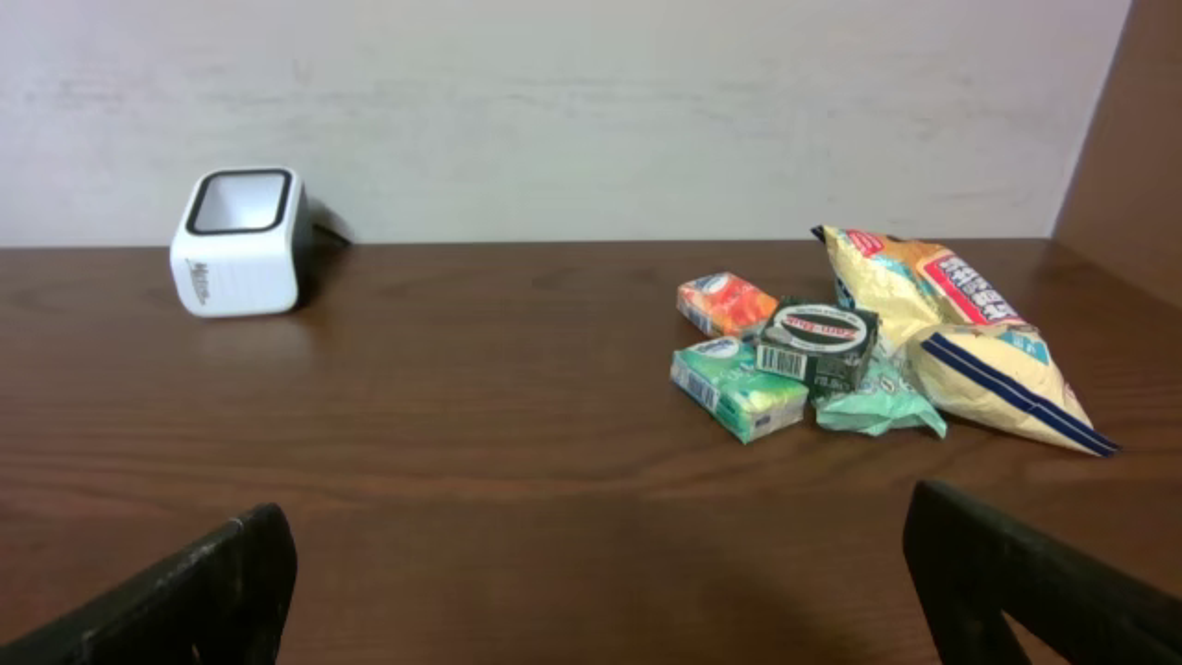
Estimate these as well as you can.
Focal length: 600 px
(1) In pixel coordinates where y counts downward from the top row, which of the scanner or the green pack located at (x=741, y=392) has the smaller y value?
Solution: the scanner
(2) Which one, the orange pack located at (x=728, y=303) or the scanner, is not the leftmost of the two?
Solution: the orange pack
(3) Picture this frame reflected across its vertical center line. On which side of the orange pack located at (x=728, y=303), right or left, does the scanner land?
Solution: right
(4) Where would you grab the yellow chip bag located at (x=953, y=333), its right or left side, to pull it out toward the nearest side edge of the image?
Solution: right
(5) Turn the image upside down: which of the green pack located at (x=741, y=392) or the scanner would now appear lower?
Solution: the scanner
